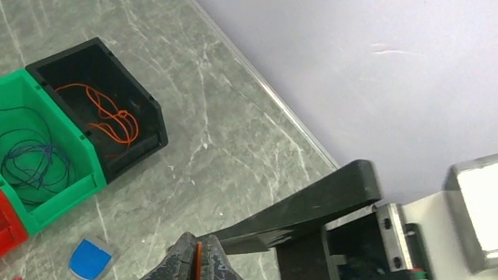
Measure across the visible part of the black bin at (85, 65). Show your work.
True size: about 18.4 cm
Edges: (66, 50), (144, 158)
Apparent size = sqrt((144 - 66)^2 + (158 - 50)^2) = 133 px
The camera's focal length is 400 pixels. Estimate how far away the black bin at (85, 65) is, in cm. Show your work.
Distance = focal length * true size / apparent size = 400 * 18.4 / 133 = 55.3 cm
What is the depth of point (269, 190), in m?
0.70
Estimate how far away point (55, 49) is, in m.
0.65
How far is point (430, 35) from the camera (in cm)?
60.0
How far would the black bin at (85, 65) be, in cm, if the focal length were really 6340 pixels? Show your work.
Distance = focal length * true size / apparent size = 6340 * 18.4 / 133 = 877.1 cm
